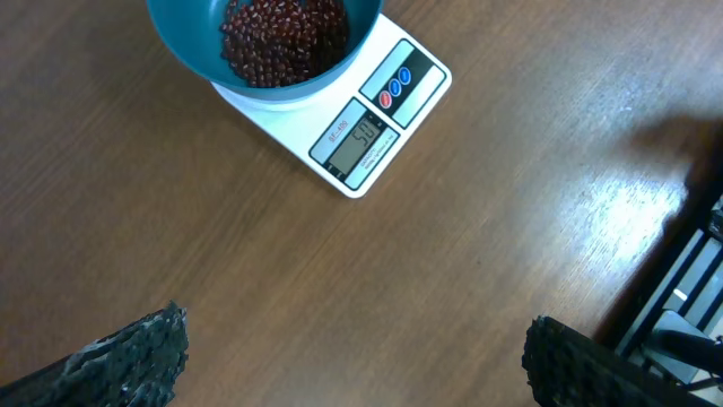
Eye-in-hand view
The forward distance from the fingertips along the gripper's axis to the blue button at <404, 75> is 11.2 inches.
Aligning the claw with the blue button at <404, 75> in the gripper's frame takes 1.6 inches right and 1.2 inches up.
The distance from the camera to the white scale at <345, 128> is 13.0 inches.
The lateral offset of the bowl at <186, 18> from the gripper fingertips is 5.3 inches left.
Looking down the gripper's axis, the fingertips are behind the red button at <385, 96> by 10.8 inches.
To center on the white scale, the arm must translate left.
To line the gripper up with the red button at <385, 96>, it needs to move 0.9 inches right.
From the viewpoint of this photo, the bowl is 11.1 inches away.
